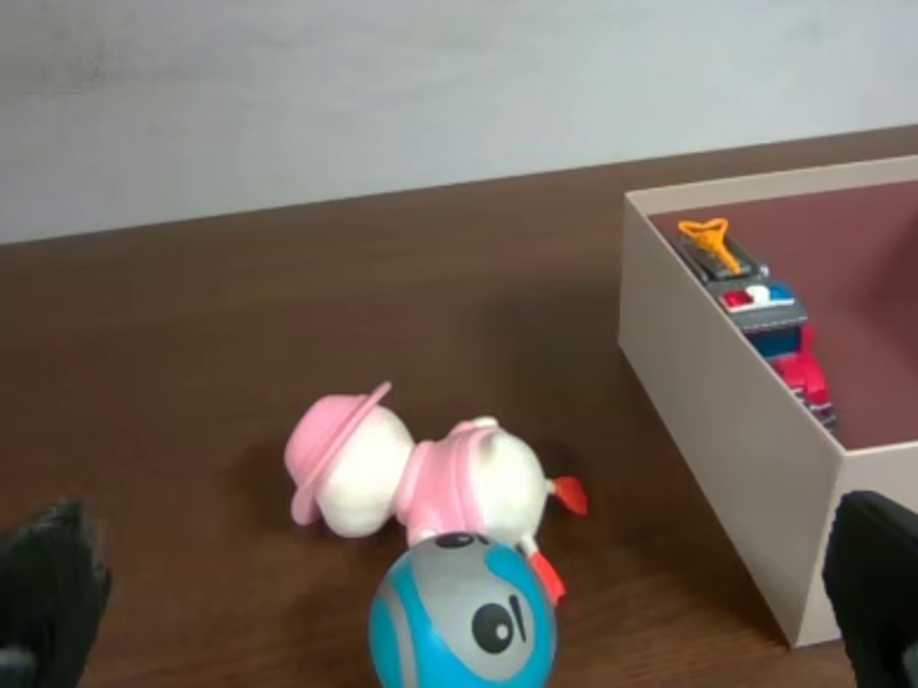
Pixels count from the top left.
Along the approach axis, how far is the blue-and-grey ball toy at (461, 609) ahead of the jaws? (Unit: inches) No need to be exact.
The blue-and-grey ball toy at (461, 609) is 3 in ahead.
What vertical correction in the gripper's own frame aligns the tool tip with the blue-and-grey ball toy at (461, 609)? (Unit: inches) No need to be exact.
The gripper's vertical error to the blue-and-grey ball toy at (461, 609), expressed in its own frame, is 4 in down.
